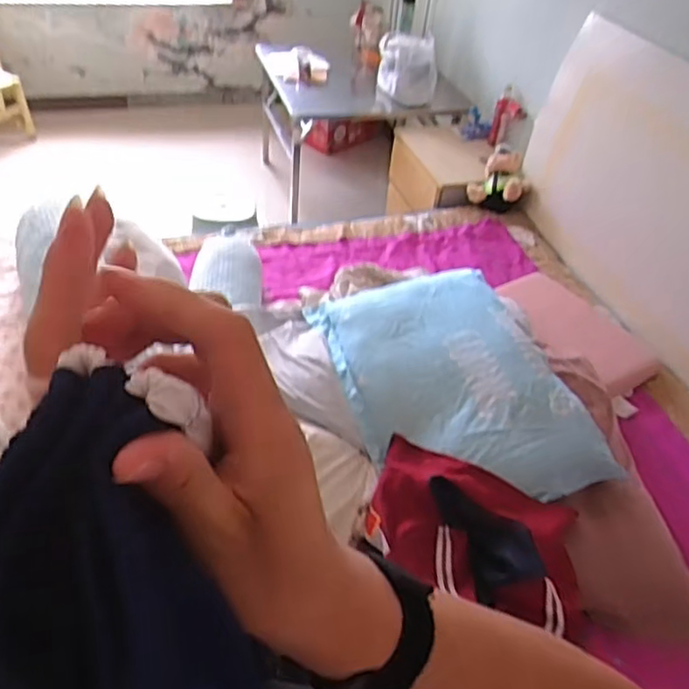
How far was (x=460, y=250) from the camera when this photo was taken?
230.7 centimetres

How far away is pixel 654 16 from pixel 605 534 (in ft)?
4.491

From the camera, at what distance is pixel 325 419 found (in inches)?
59.51

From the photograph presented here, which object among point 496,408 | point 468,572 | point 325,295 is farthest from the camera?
point 325,295

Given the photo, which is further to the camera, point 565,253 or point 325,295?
point 565,253

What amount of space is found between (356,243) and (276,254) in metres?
0.276

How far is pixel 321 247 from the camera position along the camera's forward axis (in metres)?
2.237

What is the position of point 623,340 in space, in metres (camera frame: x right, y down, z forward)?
(0.798, -0.011, 1.895)

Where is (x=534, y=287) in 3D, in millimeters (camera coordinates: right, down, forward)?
(604, -182, 2106)

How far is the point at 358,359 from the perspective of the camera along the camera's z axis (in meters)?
1.568

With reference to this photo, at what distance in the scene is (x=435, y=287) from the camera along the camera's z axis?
66.53 inches

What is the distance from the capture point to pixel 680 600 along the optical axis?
4.543 feet

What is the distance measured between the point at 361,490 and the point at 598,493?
19.93 inches

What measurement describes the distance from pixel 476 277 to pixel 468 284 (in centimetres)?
8.9

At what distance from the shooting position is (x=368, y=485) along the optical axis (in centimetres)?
142.1

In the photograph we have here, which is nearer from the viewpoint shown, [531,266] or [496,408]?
[496,408]

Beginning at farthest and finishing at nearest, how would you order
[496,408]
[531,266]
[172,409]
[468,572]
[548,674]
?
[531,266]
[496,408]
[468,572]
[548,674]
[172,409]

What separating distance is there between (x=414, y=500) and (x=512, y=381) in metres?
0.348

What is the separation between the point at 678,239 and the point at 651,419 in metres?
0.470

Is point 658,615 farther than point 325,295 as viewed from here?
No

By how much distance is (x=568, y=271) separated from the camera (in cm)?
225.5

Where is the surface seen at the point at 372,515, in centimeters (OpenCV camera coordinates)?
(5.9, 35.6, 138.2)

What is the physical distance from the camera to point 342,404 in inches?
59.46
